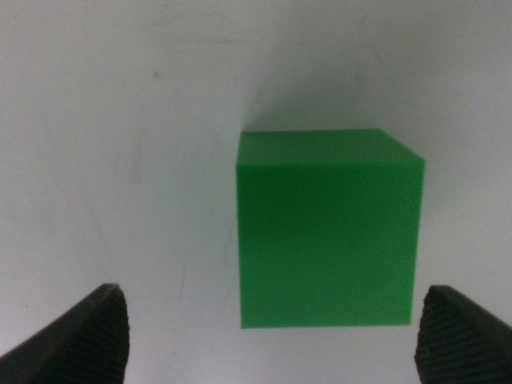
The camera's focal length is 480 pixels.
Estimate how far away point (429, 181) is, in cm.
17.1
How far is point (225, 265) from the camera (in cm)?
18.3
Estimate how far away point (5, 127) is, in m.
0.165
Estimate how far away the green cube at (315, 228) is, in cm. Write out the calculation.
Physical size ≈ 4.9 cm
Edges: (238, 230), (419, 227)
Size in pixels = sqrt((419 - 238)^2 + (230 - 227)^2) = 181 px
Distance = focal length * physical size / size in pixels = 480 * 4.9 / 181 = 13.0 cm
